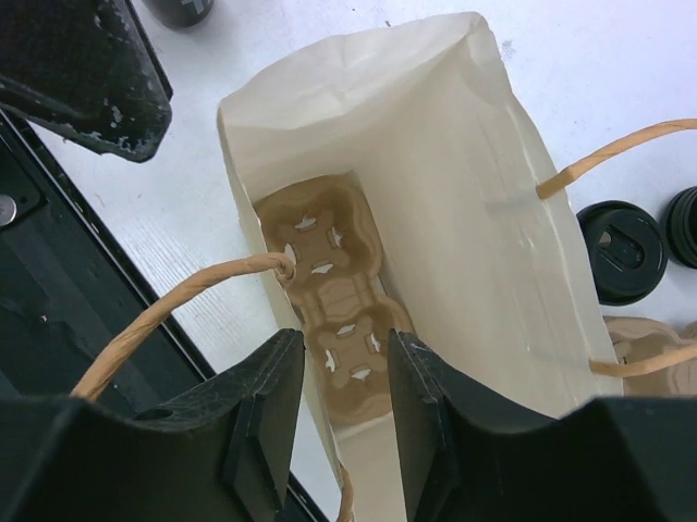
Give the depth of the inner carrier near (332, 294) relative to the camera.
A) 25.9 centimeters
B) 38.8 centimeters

B

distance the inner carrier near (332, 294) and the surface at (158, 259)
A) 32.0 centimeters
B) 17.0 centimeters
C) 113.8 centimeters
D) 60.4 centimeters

B

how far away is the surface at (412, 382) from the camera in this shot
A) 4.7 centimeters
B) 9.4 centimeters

B

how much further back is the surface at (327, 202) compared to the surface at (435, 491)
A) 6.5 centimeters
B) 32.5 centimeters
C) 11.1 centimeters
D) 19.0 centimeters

B

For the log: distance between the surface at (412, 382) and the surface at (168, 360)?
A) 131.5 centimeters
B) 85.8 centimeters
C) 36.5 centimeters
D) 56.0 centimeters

C

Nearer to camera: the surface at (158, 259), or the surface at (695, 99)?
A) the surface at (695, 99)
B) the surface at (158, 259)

B

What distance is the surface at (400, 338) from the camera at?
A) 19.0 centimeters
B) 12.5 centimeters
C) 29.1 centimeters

B

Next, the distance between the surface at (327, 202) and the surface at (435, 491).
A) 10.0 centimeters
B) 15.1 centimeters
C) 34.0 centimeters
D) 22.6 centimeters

C

